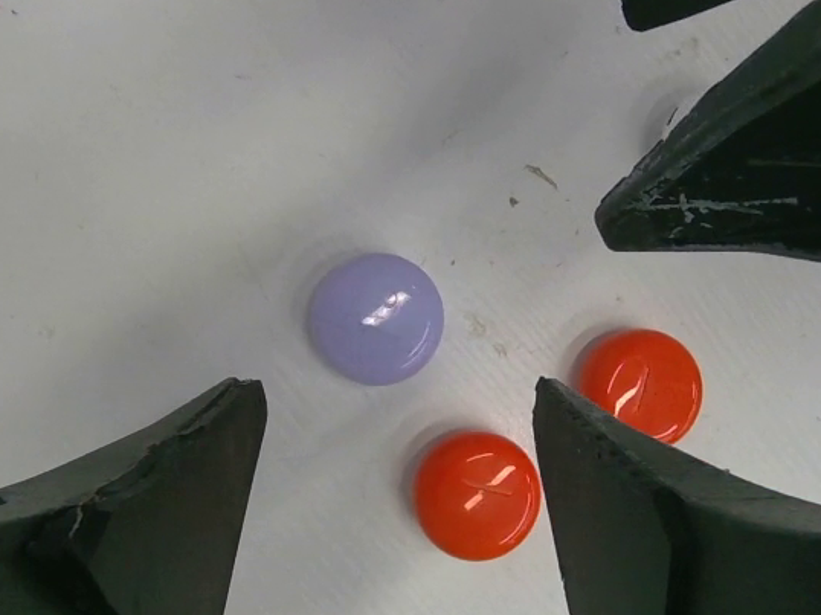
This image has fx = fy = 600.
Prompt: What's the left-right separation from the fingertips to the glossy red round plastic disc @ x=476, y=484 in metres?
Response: 0.030 to the right

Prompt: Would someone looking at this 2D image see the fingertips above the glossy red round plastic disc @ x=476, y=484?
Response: yes

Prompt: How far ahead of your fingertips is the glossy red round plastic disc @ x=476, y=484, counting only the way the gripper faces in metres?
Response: 0.012

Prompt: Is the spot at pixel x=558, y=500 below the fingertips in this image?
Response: yes

